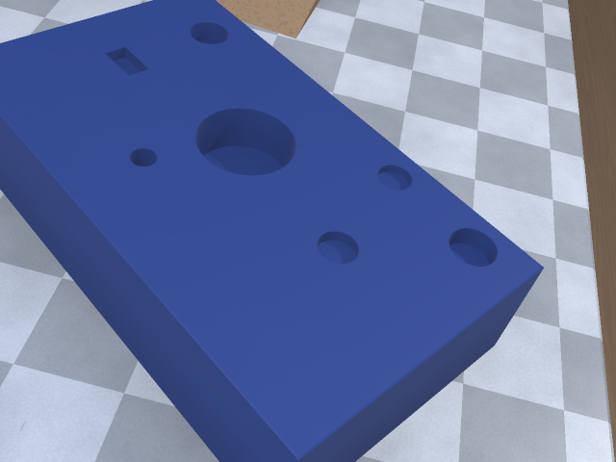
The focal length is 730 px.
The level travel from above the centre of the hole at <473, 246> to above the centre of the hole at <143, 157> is 115 millimeters.
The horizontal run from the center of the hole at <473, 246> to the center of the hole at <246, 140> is 88 millimeters.
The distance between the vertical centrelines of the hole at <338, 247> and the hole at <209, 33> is 122 millimeters.
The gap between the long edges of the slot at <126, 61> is 9 millimeters.
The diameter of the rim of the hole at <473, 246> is 17 millimeters.
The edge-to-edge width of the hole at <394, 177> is 13 millimeters.
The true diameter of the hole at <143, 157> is 9 millimeters.
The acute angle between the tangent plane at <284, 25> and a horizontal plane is 11°.
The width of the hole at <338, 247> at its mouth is 14 millimeters.
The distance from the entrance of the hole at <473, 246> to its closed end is 8 millimeters.
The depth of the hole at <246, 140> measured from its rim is 19 millimeters.
